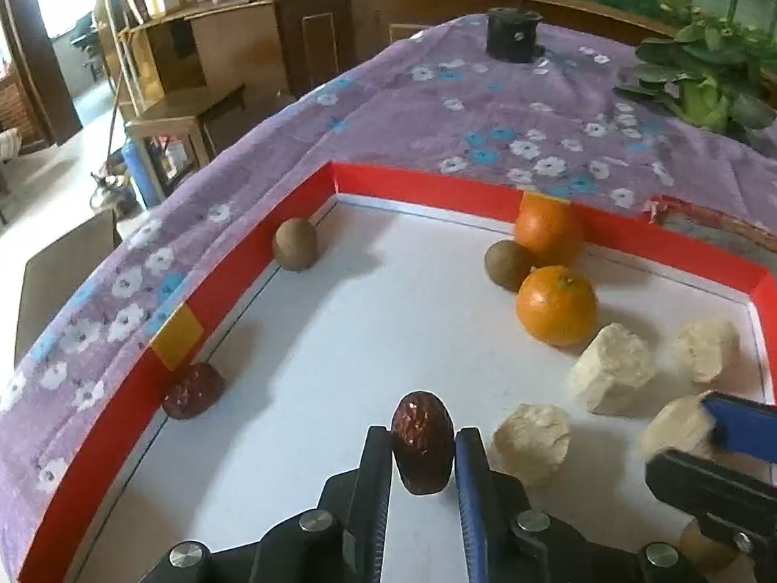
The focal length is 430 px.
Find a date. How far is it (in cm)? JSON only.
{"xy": [422, 442], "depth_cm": 11.7}
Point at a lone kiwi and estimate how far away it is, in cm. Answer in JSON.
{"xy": [295, 244], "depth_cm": 19.3}
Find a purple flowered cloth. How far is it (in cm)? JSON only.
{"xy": [461, 104], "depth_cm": 33.1}
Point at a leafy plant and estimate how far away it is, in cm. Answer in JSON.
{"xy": [702, 76], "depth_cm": 29.2}
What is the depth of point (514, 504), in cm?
8.9
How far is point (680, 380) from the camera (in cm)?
16.0
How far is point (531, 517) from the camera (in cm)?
8.0
